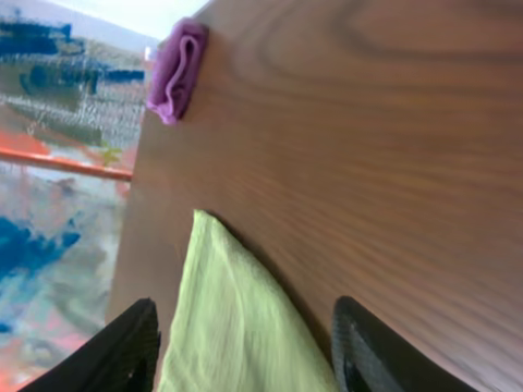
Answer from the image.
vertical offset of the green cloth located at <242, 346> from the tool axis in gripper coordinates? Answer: Down: 0.148 meters
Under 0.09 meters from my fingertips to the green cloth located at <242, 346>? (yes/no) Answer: No
